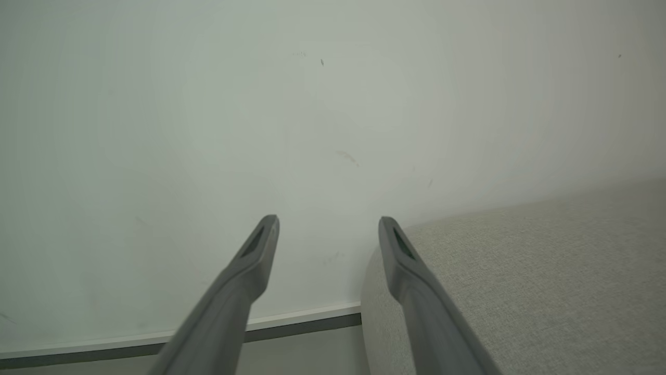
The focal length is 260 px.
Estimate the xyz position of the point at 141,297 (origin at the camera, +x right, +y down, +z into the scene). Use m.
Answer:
(-0.438, 0.209, 0.577)

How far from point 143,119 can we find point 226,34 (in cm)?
20.3

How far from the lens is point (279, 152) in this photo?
46.8 cm

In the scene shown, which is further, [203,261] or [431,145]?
[203,261]

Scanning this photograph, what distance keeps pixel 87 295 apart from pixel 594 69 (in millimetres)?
1161

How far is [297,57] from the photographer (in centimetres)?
40.9

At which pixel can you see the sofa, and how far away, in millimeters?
(520, 270), 249 millimeters

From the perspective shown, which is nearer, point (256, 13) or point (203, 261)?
point (256, 13)

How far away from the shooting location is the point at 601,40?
1.350ft

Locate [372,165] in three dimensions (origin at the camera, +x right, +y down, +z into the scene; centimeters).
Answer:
(8.2, -8.2, 48.8)

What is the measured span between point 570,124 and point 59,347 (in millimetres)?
1292

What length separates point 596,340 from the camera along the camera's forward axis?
17.1cm

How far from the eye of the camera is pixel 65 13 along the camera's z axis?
35.9 cm

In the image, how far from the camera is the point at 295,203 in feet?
1.67

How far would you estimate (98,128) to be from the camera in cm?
43.0

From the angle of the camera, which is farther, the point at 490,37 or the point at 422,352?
the point at 490,37

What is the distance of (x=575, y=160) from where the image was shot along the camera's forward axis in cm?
50.2

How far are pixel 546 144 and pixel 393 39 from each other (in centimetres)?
37.0
